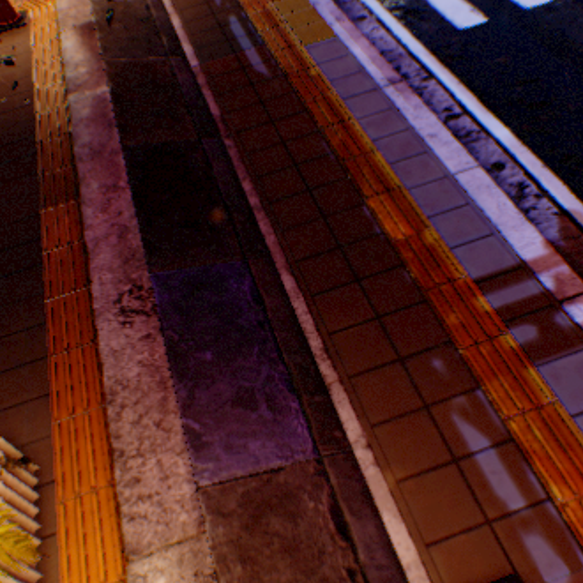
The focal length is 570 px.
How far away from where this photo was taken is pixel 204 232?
421 cm

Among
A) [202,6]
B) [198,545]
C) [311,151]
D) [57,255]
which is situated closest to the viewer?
[198,545]

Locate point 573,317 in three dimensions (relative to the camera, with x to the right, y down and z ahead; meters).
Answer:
(1.70, 0.17, 3.41)

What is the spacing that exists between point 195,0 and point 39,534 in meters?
6.40

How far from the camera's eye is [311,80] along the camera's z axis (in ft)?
18.2

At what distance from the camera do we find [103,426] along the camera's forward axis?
3.16 m

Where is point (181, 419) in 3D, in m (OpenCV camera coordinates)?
(-0.61, 0.71, 3.06)

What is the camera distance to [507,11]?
626 cm

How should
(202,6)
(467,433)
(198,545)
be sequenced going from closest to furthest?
1. (198,545)
2. (467,433)
3. (202,6)

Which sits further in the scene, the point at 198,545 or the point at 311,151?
the point at 311,151

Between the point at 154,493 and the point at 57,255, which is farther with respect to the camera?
the point at 57,255

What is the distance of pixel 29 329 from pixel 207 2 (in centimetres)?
499

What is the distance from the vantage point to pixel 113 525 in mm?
2770

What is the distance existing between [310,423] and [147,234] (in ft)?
6.26

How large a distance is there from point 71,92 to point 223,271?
294cm

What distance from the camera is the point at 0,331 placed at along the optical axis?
12.4 feet

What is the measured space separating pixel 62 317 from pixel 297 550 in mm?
2193

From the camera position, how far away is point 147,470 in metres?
2.89

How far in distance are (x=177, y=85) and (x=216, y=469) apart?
4164mm

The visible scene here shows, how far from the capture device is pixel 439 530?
2.71 meters

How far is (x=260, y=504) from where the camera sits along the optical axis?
9.09ft

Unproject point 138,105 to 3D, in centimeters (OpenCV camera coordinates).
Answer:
(-142, -171, 540)

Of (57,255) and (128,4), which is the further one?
(128,4)
